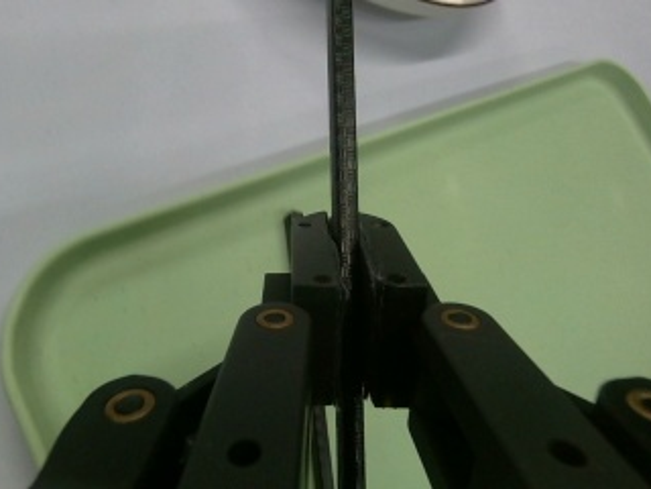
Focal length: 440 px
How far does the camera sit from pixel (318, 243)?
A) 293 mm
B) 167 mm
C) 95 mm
C
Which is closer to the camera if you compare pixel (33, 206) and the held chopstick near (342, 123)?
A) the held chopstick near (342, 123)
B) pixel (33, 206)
A
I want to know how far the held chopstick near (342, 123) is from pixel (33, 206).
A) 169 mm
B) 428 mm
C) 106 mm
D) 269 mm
C
